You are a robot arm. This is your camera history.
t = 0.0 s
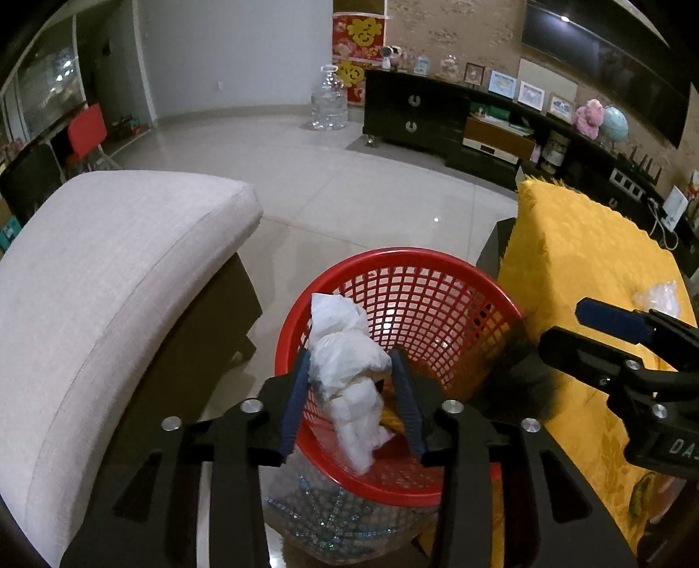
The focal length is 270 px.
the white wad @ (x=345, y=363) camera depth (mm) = 111
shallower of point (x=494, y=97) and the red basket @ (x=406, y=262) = red basket @ (x=406, y=262)
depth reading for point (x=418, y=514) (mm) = 231
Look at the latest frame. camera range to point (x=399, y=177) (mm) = 1081
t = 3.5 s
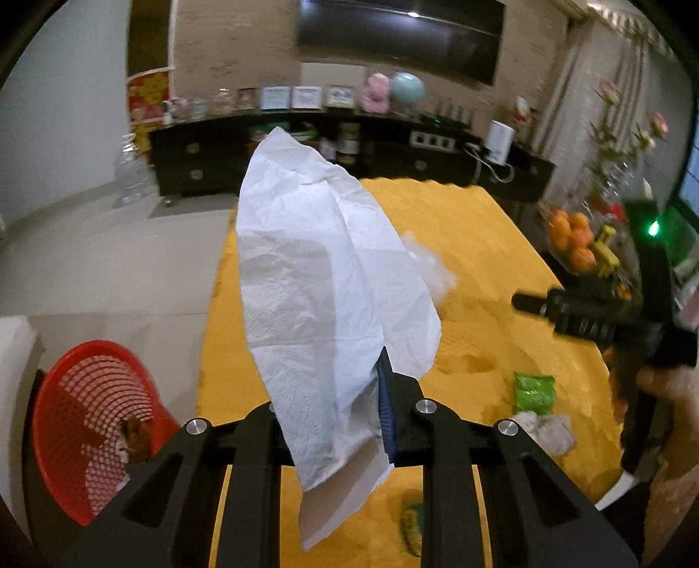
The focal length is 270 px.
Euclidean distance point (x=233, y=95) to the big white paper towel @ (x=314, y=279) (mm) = 1337
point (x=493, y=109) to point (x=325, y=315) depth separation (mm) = 1302
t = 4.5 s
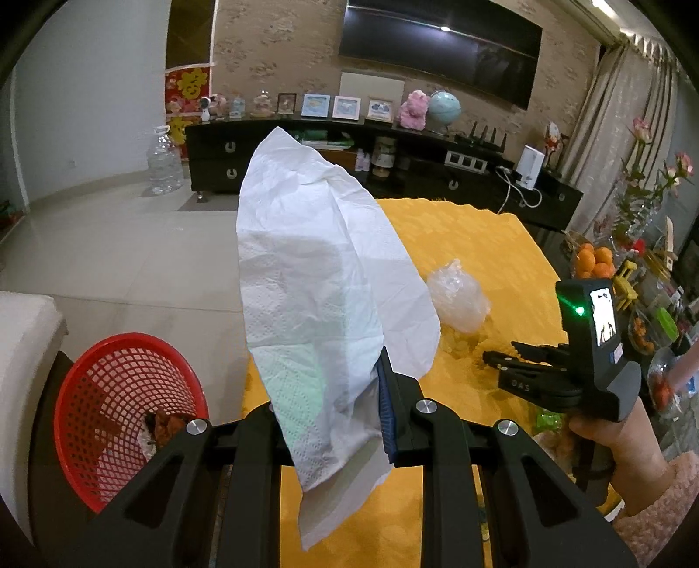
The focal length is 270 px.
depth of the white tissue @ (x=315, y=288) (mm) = 96
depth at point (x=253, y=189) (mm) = 104
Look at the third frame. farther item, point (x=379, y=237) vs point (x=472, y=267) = point (x=472, y=267)
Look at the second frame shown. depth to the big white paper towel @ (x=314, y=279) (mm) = 96
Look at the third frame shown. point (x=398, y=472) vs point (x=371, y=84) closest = point (x=398, y=472)
